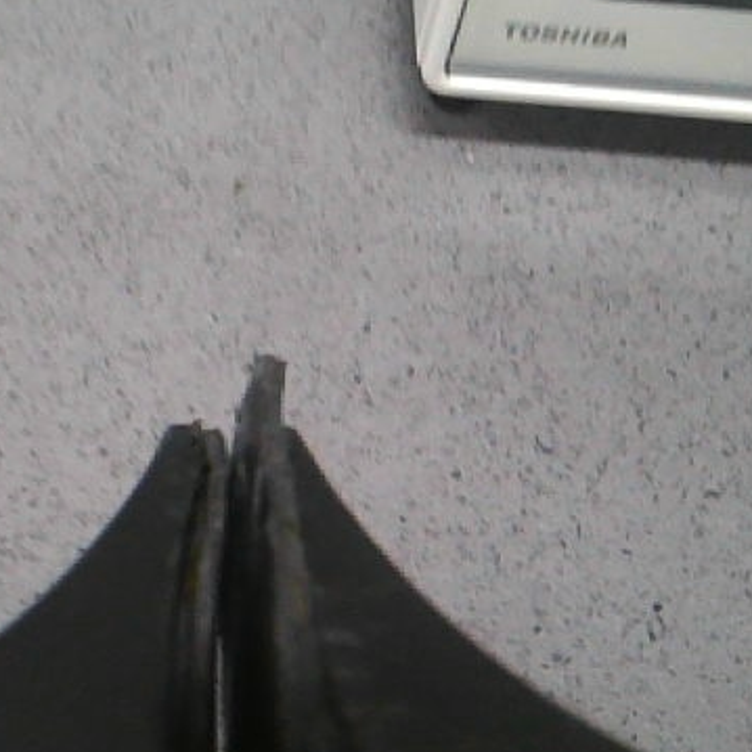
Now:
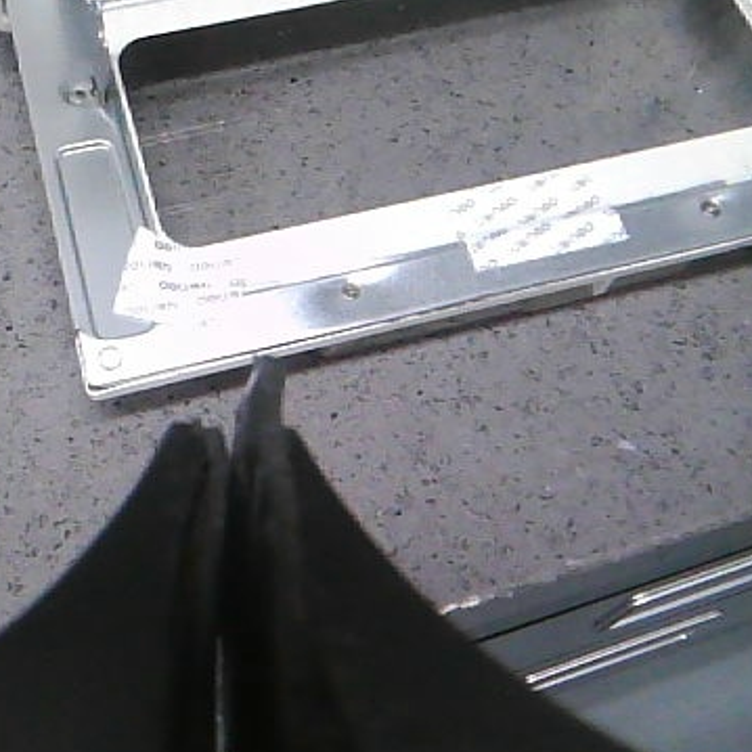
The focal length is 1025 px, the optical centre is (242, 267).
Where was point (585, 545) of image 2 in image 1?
out of view
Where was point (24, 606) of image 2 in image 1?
hidden
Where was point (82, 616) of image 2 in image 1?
on the gripper
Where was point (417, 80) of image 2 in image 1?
out of view
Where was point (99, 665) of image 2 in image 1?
on the gripper
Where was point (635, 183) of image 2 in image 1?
out of view
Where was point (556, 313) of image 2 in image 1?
out of view
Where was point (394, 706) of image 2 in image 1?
on the gripper
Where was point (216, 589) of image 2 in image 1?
on the gripper
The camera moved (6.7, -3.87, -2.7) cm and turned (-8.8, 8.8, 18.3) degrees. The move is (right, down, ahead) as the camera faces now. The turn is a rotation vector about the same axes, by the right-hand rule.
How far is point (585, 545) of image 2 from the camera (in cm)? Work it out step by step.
In image 1: out of view, so can't triangulate
Estimated depth ≈ 30.2 cm
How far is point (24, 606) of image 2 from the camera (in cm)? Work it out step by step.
In image 1: hidden, so can't triangulate
Estimated depth ≈ 29.5 cm
